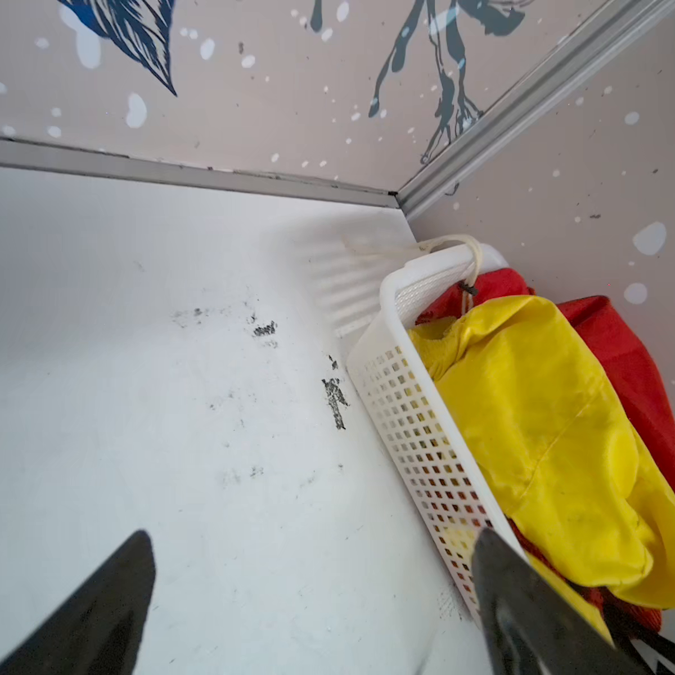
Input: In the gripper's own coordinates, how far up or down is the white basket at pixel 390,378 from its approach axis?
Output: Move 8.6 centimetres down.
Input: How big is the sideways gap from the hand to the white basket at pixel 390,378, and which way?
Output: Maybe 6.8 centimetres right.
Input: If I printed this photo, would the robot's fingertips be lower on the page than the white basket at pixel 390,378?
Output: Yes.
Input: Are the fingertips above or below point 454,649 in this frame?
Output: In the frame, the fingertips are above point 454,649.
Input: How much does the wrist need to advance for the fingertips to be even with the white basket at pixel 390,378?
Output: 20.0 centimetres or so.
